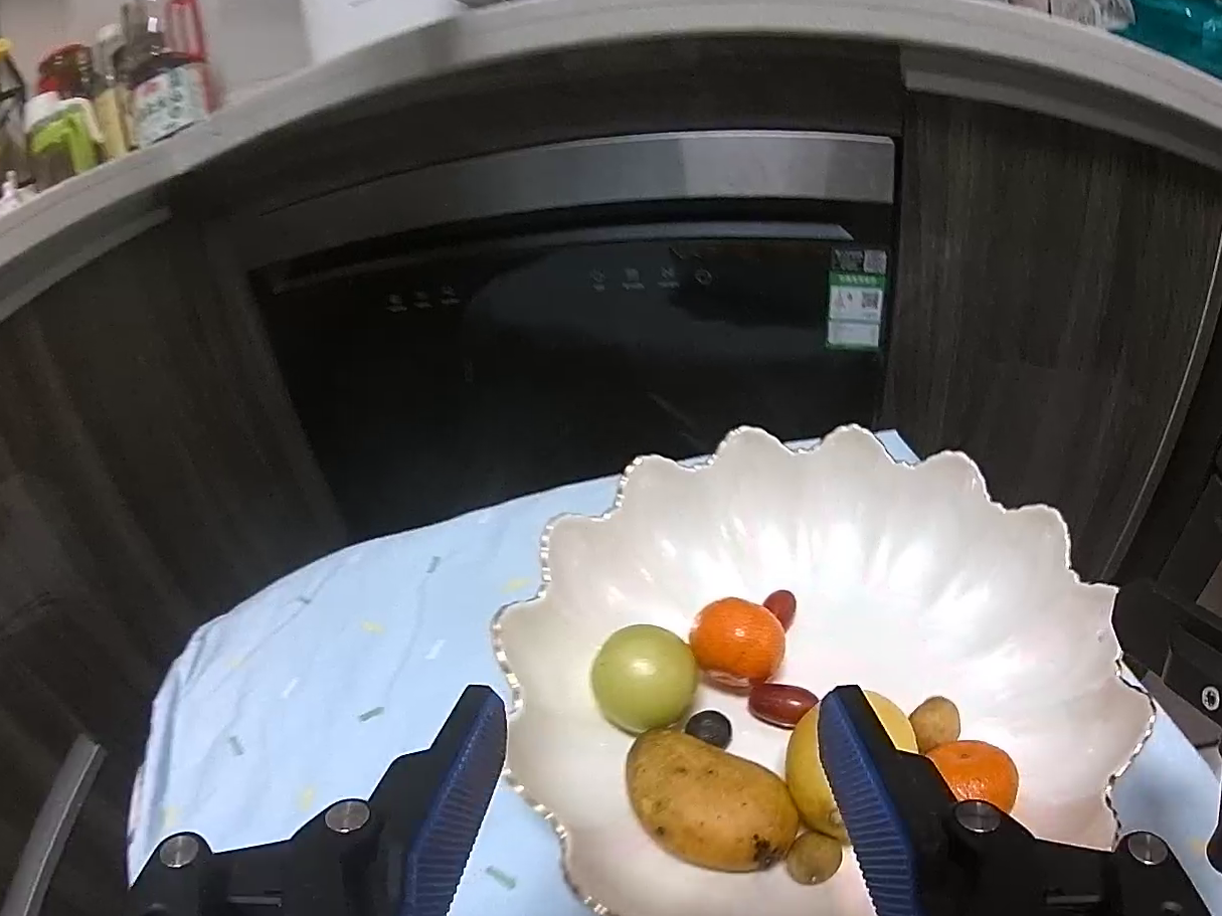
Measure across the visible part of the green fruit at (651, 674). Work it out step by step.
Actual span: about 4.6 cm
Edge pixels: (592, 695), (695, 660)
Apparent span = sqrt((695 - 592)^2 + (695 - 660)^2) = 109 px
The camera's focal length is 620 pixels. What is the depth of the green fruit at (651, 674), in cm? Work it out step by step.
Depth = focal length * actual span / apparent span = 620 * 4.6 / 109 = 26.2 cm
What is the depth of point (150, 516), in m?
0.424
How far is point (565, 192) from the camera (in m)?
0.405
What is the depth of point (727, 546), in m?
0.337
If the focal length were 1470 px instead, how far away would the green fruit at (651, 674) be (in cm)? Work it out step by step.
Depth = focal length * actual span / apparent span = 1470 * 4.6 / 109 = 62.0 cm
